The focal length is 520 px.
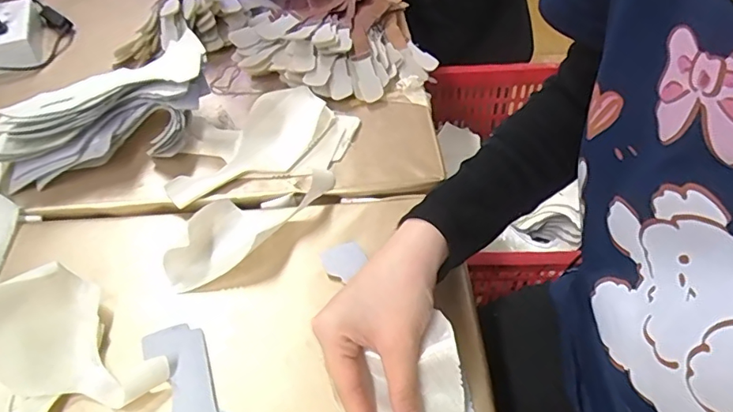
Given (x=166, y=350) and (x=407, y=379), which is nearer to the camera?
(x=407, y=379)

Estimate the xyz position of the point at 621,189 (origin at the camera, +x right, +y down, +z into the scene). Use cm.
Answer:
(14.6, -1.0, 29.9)

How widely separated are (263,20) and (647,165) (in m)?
0.486

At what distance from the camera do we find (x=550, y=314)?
0.468 m

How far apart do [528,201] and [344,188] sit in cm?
16.6

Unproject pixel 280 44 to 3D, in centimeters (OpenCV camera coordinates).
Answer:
(-9.8, -18.4, 59.3)

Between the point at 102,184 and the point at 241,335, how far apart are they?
223 mm

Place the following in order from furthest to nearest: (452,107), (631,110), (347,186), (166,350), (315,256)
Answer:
1. (452,107)
2. (347,186)
3. (315,256)
4. (166,350)
5. (631,110)

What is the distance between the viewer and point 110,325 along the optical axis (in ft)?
1.294

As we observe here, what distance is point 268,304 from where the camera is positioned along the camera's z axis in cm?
41.0

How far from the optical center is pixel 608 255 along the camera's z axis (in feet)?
1.048

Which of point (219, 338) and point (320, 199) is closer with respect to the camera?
point (219, 338)

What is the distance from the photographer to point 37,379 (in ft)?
1.174

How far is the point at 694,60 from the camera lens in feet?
0.785

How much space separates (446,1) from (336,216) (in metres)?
0.649

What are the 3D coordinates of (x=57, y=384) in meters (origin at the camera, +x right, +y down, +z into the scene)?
(-0.214, 0.124, 0.361)

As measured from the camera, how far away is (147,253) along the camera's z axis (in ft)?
1.464

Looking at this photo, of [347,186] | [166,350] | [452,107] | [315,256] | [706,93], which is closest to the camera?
[706,93]

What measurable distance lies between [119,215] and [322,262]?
0.661 feet

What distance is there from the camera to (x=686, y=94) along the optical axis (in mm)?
245

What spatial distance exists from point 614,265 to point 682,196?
0.232 ft

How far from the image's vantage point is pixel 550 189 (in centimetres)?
42.2

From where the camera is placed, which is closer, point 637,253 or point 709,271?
point 709,271
